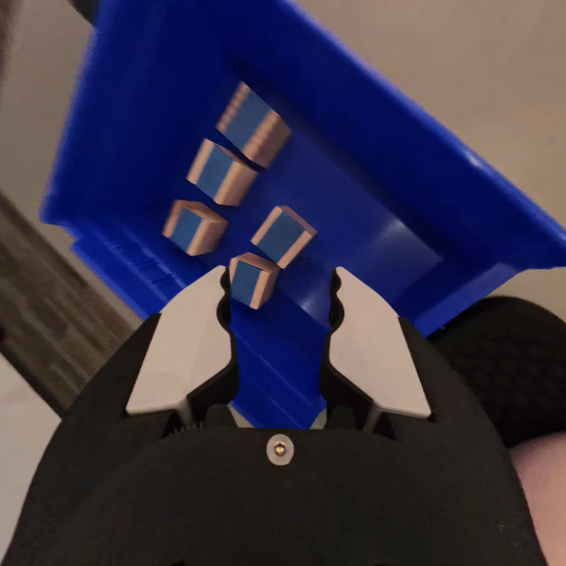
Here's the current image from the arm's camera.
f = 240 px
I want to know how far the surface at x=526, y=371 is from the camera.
7.7 inches

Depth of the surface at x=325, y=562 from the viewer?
1.4 inches

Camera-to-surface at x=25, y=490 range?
59.9 inches

